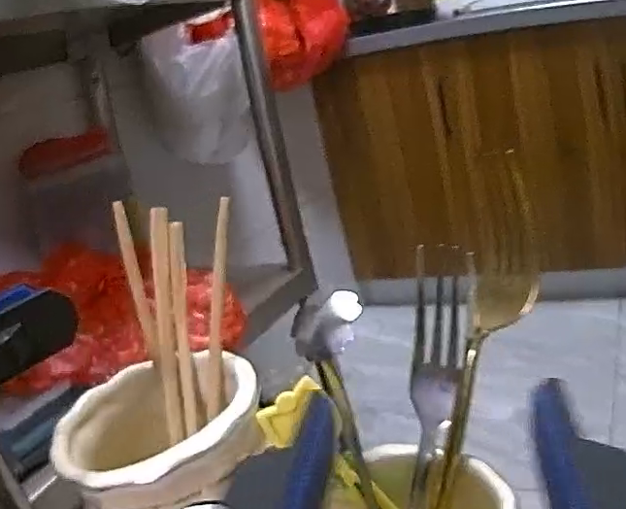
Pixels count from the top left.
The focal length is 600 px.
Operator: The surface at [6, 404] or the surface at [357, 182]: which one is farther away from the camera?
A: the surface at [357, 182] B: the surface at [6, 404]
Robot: A
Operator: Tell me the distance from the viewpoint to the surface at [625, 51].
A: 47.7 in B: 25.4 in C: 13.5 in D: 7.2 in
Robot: A
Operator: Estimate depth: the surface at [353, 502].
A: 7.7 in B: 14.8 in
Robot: A
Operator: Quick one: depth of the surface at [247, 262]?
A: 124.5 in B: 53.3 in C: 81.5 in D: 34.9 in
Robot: B
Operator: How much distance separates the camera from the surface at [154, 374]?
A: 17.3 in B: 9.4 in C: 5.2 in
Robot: B
